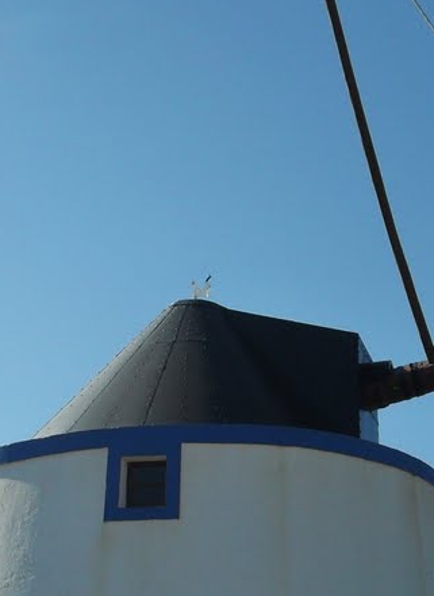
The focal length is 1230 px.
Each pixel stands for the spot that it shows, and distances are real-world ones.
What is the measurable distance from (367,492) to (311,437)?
3.38 feet

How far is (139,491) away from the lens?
48.8 feet

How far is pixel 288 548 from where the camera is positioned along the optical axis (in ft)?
46.9

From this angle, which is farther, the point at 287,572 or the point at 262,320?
the point at 262,320

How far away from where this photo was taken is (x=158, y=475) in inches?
588

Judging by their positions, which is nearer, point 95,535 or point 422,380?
point 95,535

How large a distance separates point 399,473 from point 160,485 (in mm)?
3154

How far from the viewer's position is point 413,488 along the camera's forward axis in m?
15.8

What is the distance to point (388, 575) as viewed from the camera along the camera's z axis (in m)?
14.9

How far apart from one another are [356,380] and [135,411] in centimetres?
364

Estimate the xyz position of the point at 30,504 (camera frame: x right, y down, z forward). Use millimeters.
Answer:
(-2272, 2520, 15041)

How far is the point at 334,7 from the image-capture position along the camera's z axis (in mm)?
19150

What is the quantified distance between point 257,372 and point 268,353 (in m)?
0.73

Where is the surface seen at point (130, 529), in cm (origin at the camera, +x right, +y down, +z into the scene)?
(-102, 270, 1435)

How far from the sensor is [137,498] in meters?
14.8

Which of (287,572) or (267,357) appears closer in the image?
(287,572)

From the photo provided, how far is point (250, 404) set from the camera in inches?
631

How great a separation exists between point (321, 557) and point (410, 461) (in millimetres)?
2165

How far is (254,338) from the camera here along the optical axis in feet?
58.5

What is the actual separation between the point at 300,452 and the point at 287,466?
0.89 feet

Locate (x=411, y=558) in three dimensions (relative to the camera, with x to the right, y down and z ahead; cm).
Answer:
(246, 331, 1528)
